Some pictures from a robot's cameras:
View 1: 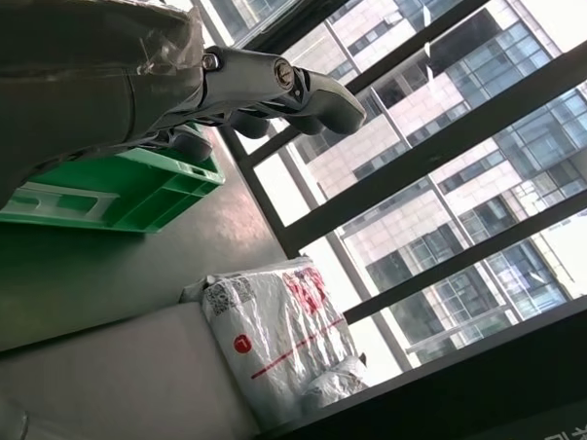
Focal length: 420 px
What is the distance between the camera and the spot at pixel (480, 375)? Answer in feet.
~1 ft
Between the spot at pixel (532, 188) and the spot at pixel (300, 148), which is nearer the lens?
The spot at pixel (532, 188)
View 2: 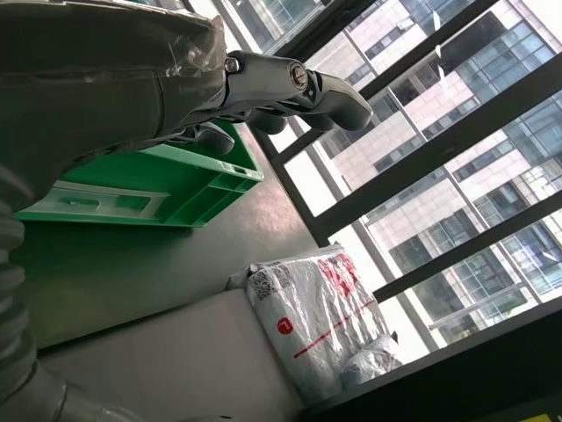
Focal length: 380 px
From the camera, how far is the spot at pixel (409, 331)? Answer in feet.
~9 ft
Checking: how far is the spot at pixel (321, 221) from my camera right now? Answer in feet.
~9 ft
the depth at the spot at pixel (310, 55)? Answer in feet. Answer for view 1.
~10 ft
